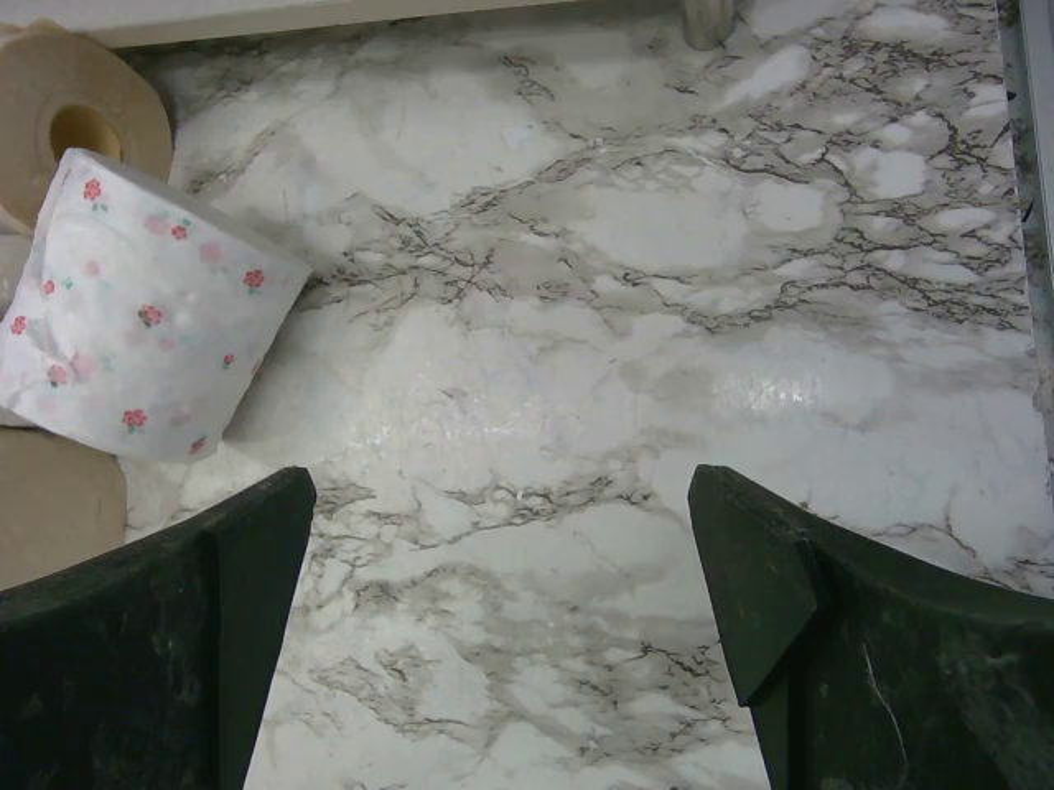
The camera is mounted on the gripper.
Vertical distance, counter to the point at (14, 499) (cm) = 6.3
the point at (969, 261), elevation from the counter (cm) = 0.0
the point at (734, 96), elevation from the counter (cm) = 0.0
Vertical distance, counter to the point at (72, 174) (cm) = 10.4
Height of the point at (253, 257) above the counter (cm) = 6.4
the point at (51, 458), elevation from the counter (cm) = 4.1
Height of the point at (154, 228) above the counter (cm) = 9.5
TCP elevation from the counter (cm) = 15.5
